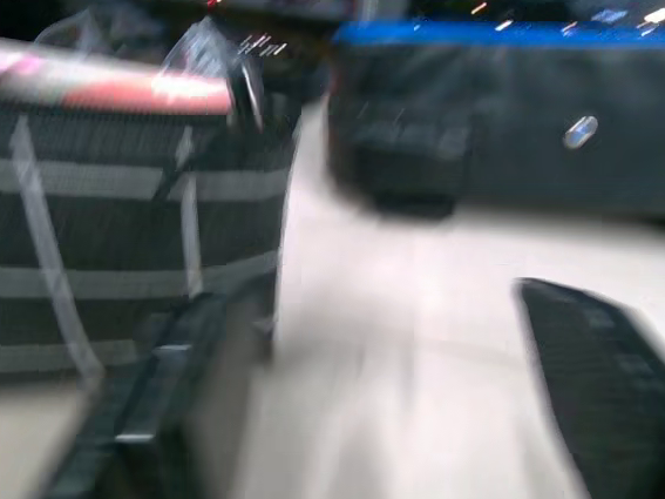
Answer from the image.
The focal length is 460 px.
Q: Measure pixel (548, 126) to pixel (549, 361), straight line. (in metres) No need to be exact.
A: 0.23 m
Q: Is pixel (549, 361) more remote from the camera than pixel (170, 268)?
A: No
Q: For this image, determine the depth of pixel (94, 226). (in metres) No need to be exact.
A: 0.13 m
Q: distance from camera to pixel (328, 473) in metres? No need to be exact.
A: 0.16 m
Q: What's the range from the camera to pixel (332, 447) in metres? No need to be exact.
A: 0.17 m
